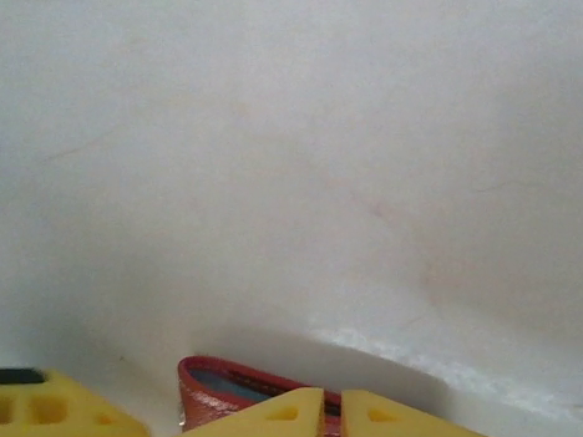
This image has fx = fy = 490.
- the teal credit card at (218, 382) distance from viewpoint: 5.6 inches
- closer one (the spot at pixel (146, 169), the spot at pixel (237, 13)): The spot at pixel (237, 13)
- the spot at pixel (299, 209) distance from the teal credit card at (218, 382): 2.2 inches
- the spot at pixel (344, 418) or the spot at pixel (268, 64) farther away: The spot at pixel (268, 64)
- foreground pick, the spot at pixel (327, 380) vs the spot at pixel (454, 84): The spot at pixel (454, 84)
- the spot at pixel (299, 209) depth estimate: 5.0 inches
